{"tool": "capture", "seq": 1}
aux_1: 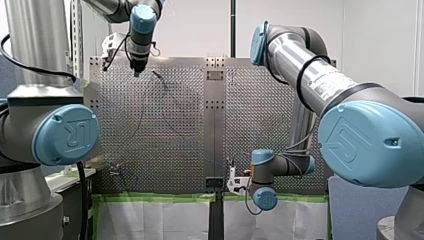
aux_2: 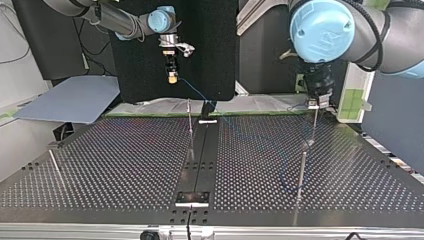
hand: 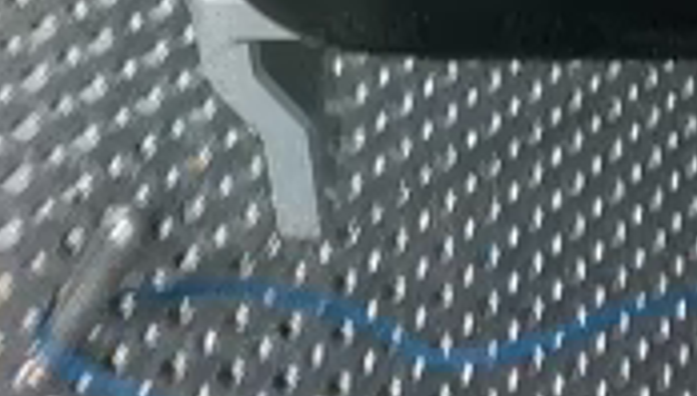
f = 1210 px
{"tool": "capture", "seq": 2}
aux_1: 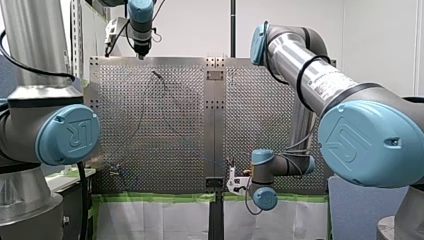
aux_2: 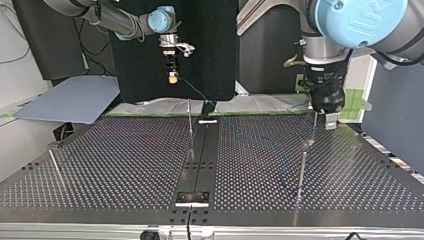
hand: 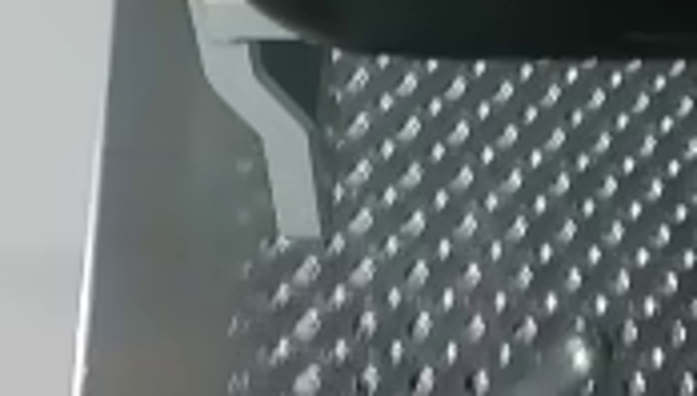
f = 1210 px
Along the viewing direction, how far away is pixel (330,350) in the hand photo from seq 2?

approximately 424 millimeters

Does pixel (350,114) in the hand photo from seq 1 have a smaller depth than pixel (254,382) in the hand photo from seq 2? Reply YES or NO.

NO

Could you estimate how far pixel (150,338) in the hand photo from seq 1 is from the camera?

approximately 435 millimeters

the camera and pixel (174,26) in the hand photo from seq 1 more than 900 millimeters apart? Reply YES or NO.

NO

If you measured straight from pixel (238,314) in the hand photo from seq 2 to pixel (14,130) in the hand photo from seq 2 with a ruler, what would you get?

approximately 105 millimeters

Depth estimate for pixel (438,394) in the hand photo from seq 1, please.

approximately 463 millimeters

